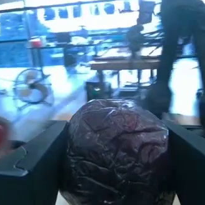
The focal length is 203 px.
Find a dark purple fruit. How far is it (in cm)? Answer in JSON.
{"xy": [117, 144], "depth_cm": 8.3}
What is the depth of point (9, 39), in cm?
450.8
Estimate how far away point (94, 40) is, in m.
4.042
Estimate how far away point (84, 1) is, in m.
3.921
